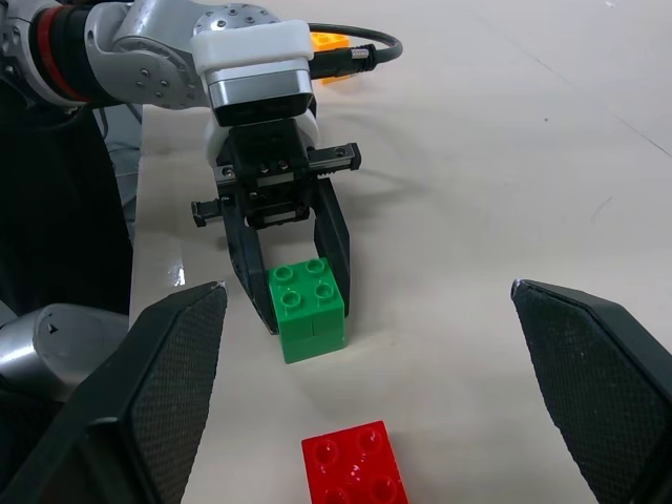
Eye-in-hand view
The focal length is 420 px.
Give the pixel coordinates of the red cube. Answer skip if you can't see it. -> <353, 467>
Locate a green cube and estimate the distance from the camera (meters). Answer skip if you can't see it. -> <306, 307>, 0.179 m
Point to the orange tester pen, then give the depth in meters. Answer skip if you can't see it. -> skip
